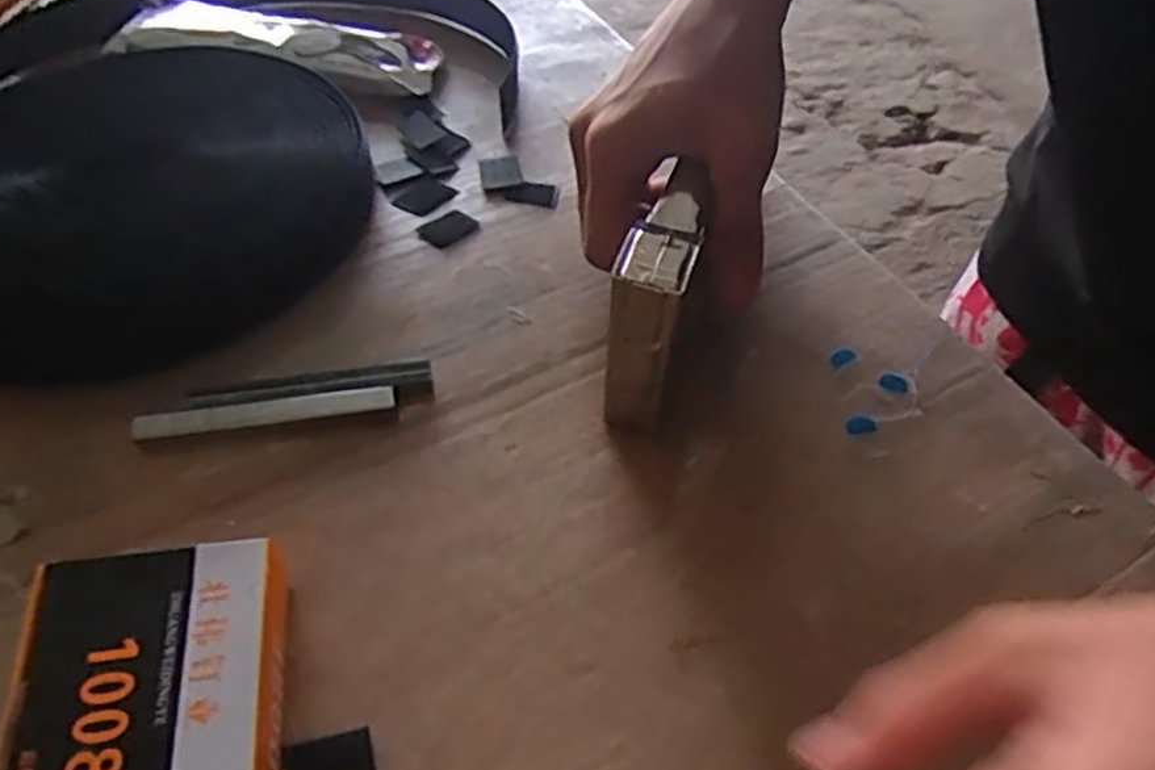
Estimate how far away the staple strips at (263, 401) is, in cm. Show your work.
Edge pixels: (132, 421), (433, 382)
Real size ≈ 11.4 cm
Size in the image = sqrt((433 - 132)^2 + (421 - 382)^2) = 304 px
Focal length ≈ 850 px
Distance = focal length * real size / size in the image = 850 * 11.4 / 304 = 31.9 cm
